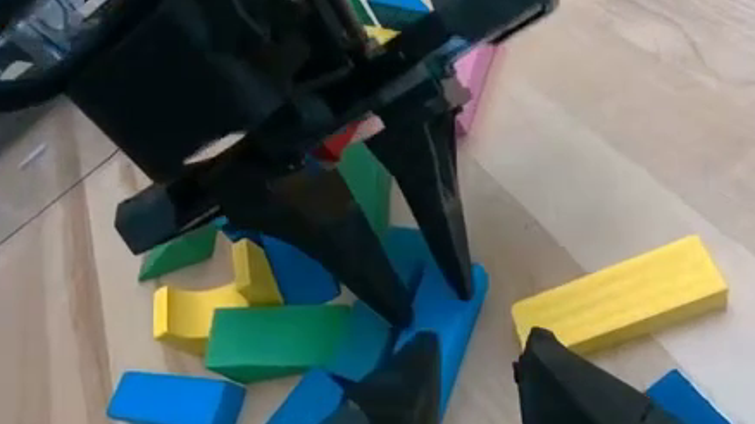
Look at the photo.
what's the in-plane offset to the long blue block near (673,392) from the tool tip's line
Move 0.064 m right and 0.047 m down to align with the long blue block near (673,392).

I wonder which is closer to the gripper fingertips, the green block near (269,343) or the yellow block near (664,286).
Go with the yellow block.

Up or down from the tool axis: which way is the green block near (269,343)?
For pointing at the green block near (269,343), the required vertical shift in the gripper's frame is down.

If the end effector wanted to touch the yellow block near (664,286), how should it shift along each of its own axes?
In the gripper's own frame, the offset from the fingertips to the yellow block near (664,286) is 0.069 m right, 0.023 m down and 0.080 m forward.

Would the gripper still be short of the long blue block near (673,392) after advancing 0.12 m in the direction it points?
No.

